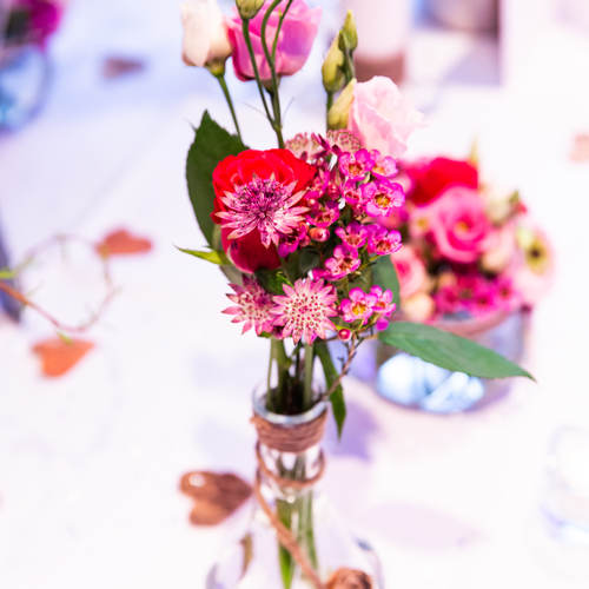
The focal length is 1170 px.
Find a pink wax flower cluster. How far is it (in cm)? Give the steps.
Pixel: (309, 235)
Edges: (306, 136), (311, 341)
Span in the image = sqrt((311 - 306)**2 + (341 - 136)**2) = 205 px
Actual span ~ 9.8 cm
Distance from the camera = focal length * actual span / span in the image = 1170 * 9.8 / 205 = 55.9 cm
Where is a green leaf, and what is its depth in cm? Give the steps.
Pixel: (449, 351)
Edges: (383, 331), (533, 378)
Span in the image = sqrt((533 - 383)**2 + (378 - 331)**2) = 157 px
Actual span ~ 8.6 cm
Distance from the camera = focal length * actual span / span in the image = 1170 * 8.6 / 157 = 64.1 cm
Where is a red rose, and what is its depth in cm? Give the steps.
Pixel: (249, 177)
Edges: (238, 267), (272, 150)
Span in the image = sqrt((272 - 238)**2 + (267 - 150)**2) = 122 px
Actual span ~ 5.8 cm
Distance from the camera = focal length * actual span / span in the image = 1170 * 5.8 / 122 = 55.6 cm
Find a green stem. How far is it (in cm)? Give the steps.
Pixel: (256, 68)
Edges: (243, 19), (272, 127)
Span in the image = sqrt((272 - 243)**2 + (127 - 19)**2) = 112 px
Actual span ~ 5.4 cm
Distance from the camera = focal length * actual span / span in the image = 1170 * 5.4 / 112 = 56.4 cm
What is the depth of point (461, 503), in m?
0.826
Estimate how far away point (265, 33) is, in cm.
57.7
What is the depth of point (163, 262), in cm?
109.5
